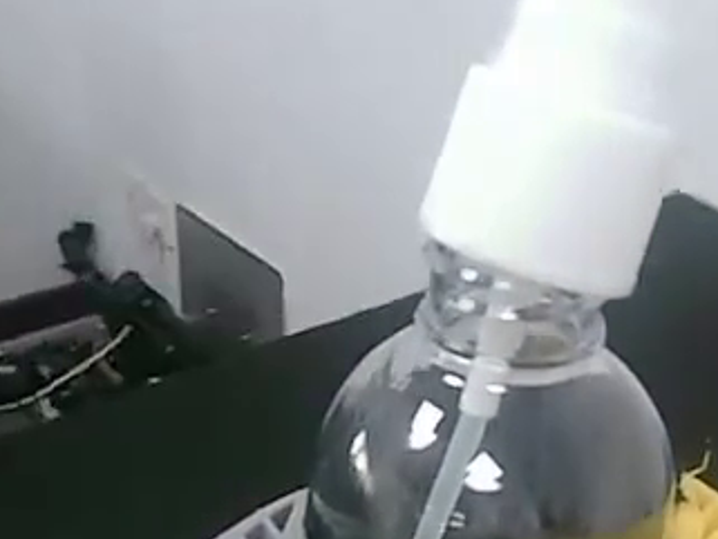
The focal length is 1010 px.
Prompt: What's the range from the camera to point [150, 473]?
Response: Approximately 494 millimeters

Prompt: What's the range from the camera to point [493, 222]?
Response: Approximately 102 millimeters

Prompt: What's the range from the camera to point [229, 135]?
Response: Approximately 1296 millimeters

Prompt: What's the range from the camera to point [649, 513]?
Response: Approximately 113 millimeters

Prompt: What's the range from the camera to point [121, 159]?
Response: Approximately 1568 millimeters

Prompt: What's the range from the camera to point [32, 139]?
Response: Approximately 1679 millimeters

